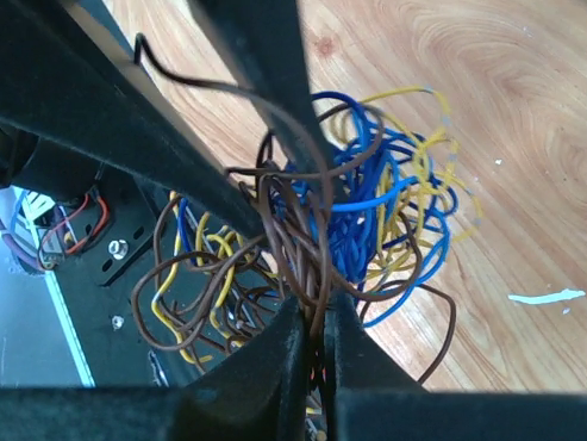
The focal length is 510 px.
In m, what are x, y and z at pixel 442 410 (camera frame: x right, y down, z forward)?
(0.010, 0.012, 0.032)

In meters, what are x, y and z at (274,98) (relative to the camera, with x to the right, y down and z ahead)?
(-0.004, -0.025, 0.106)

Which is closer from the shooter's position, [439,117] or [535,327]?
[535,327]

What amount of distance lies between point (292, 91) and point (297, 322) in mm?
49

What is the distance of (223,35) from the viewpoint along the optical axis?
92 mm

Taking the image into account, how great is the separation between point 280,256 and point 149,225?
0.26 metres

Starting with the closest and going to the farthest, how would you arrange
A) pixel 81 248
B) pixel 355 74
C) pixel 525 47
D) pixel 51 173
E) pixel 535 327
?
pixel 535 327 < pixel 525 47 < pixel 355 74 < pixel 51 173 < pixel 81 248

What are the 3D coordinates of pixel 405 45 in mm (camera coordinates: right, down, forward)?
(68, -105, 306)

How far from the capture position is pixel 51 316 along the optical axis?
0.41 m

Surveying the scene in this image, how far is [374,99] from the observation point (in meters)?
0.31

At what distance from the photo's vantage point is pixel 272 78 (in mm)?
102

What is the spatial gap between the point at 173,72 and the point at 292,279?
0.33m

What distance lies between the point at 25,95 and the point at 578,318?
0.23m

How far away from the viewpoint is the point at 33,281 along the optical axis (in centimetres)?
43.4

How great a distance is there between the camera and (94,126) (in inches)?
3.56

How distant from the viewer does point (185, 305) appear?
1.128 feet

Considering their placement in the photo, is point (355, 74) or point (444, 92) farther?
point (355, 74)

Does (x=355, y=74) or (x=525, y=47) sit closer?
(x=525, y=47)

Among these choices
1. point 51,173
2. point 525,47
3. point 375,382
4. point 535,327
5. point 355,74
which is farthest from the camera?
point 51,173

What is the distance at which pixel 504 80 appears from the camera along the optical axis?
10.54 inches

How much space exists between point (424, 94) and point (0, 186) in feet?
0.90

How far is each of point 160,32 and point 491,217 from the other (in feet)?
1.03

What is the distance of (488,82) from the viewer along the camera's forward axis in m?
0.27
